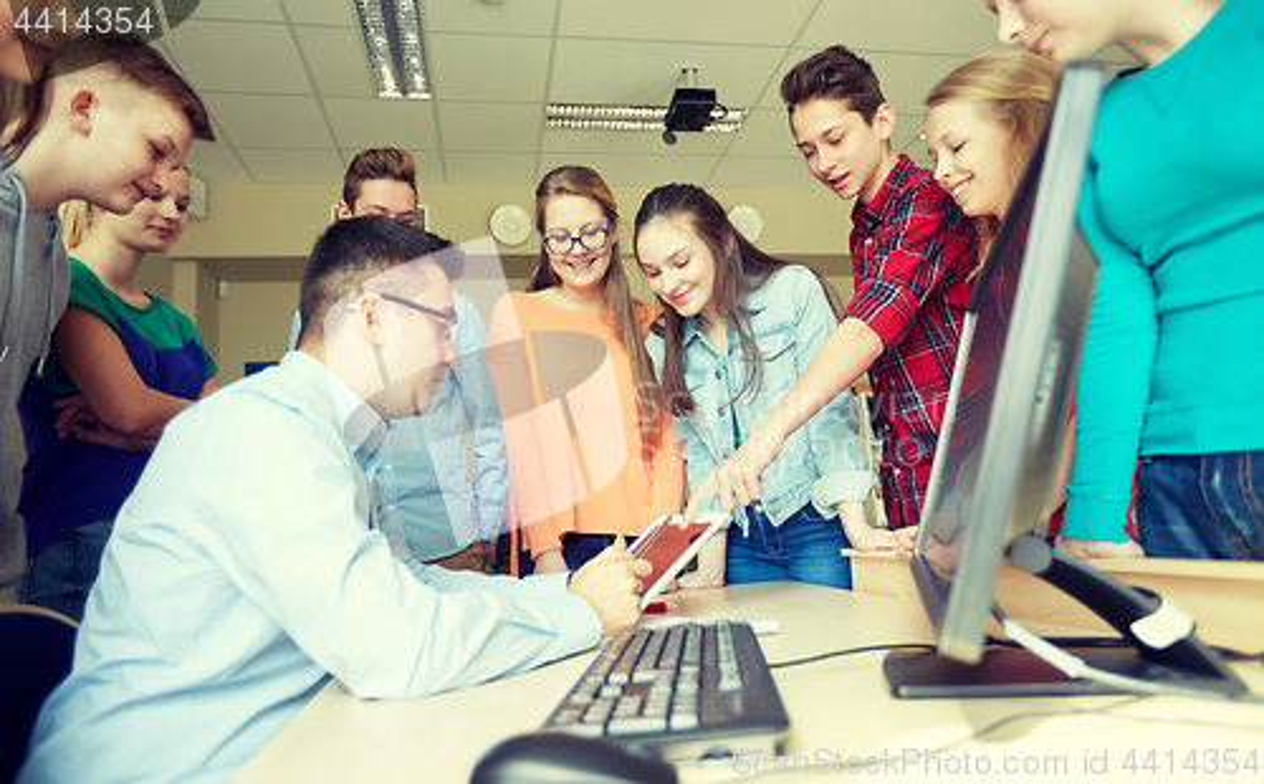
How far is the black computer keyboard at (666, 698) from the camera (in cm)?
48.8
